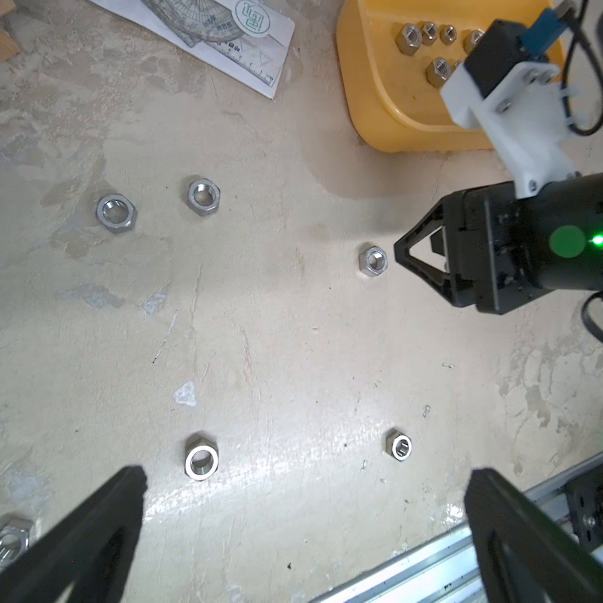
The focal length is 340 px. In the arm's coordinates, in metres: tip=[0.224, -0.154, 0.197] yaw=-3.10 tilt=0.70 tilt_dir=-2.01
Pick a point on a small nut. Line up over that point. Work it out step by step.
Small nut: at (10, 541)
Going straight down, the gripper lands at: (227, 394)
Gap right in the image ≈ -0.129 m
Gap up in the image ≈ -0.079 m
Image right, in the arm's axes = (cos(yaw), sin(yaw)) = (cos(-3.10), sin(-3.10)) = (-0.999, -0.042)
Image up, in the arm's axes = (-sin(yaw), cos(yaw)) = (0.042, -0.999)
Move = gap right × image right + gap up × image up = -0.129 × (-0.999, -0.042) + (-0.079) × (0.042, -0.999) = (0.126, 0.084) m
Target = tip + move = (0.224, -0.154) + (0.126, 0.084) = (0.350, -0.070) m
Length of the move = √(0.126² + 0.084²) = 0.151 m
Already lined up (within 0.02 m)? 0.151 ≥ 0.02, so no
